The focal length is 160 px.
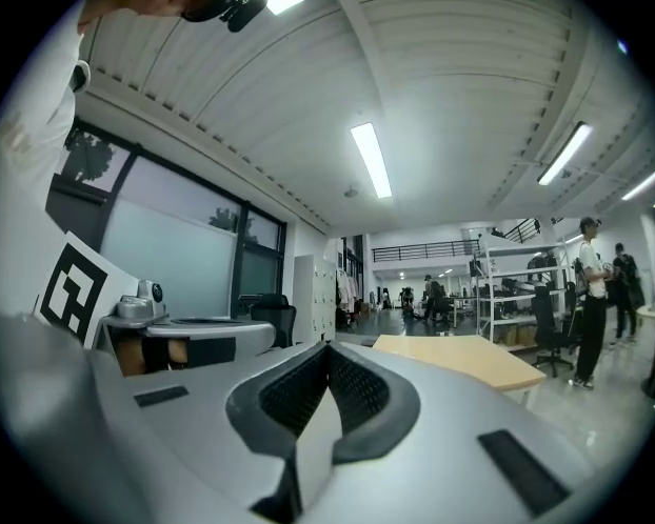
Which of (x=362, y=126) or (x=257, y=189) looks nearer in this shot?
(x=362, y=126)

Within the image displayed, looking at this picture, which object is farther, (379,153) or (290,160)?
(290,160)

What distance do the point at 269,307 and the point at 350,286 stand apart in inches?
103.98

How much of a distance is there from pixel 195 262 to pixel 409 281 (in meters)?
5.914

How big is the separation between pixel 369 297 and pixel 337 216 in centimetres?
327.0

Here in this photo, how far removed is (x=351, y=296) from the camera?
4031mm

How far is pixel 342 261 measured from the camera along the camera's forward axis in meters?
4.777

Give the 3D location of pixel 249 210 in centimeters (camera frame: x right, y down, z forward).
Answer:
(-125.3, -81.8, 233.4)

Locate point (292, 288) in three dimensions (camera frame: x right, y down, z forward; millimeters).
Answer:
(-605, 460, 2666)

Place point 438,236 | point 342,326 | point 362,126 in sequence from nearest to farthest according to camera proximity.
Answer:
point 362,126 < point 342,326 < point 438,236

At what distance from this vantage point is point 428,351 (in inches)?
37.77

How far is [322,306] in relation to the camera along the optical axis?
2.696 m

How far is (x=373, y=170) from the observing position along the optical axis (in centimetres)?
158.1

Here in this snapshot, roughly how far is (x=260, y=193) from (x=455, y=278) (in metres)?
5.938

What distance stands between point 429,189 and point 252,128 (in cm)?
267.5

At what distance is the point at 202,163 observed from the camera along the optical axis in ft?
4.641

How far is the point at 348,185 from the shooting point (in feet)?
7.742

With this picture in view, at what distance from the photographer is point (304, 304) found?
2.493 meters

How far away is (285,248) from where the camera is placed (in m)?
2.903

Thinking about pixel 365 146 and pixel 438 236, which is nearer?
pixel 365 146

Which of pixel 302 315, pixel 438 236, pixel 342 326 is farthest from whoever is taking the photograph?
pixel 438 236

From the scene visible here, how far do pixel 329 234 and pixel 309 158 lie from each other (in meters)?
2.211

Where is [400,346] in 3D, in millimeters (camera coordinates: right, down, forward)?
(590, 685, 1126)
